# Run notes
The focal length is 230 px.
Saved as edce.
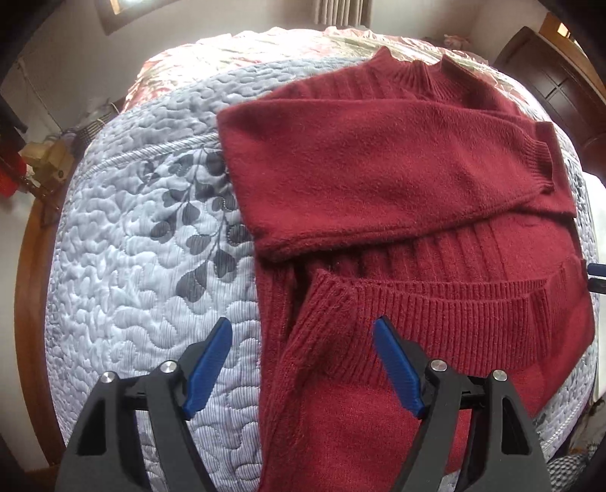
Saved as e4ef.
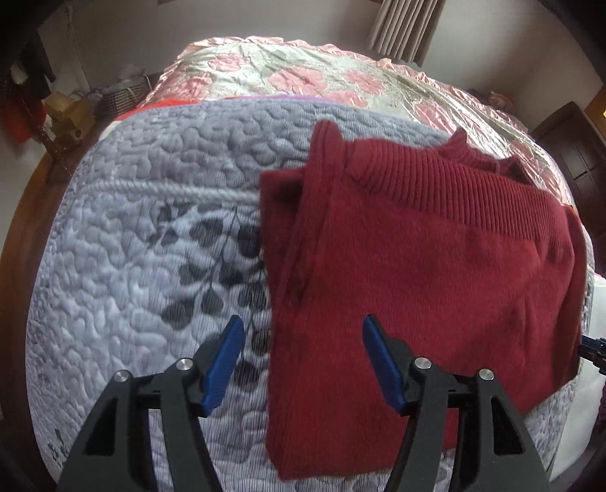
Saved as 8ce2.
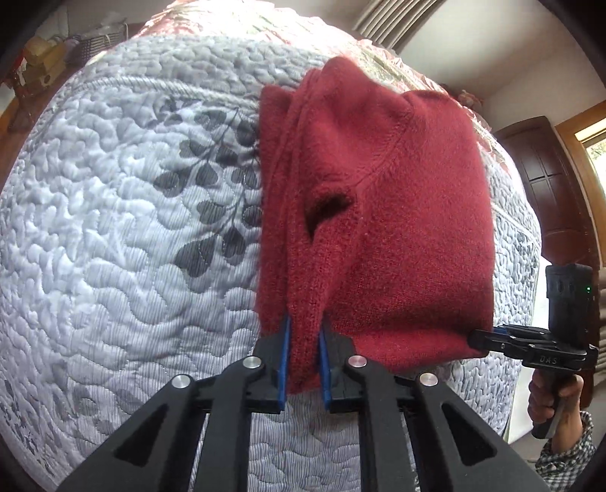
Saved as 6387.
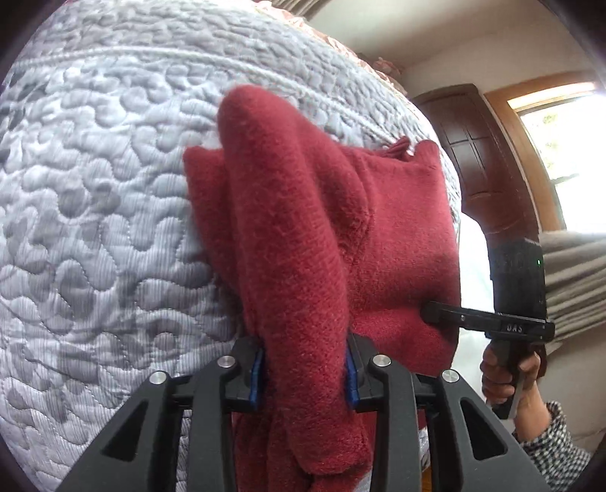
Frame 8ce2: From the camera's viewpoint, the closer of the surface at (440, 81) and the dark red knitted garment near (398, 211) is the dark red knitted garment near (398, 211).
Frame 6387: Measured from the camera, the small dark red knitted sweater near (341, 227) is 0.135 metres away.
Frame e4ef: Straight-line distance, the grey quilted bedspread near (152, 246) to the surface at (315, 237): 0.137 metres.
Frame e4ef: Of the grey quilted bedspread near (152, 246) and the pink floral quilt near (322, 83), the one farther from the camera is the pink floral quilt.
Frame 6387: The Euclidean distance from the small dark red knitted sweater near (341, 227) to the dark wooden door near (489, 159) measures 1.373 metres.
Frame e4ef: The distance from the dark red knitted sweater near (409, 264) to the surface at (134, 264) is 0.230 metres.
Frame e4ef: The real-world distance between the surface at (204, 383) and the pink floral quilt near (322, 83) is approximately 0.818 metres.
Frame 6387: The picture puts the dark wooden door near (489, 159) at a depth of 0.890 metres.
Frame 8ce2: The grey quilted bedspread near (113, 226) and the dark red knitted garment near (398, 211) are 0.194 metres apart.
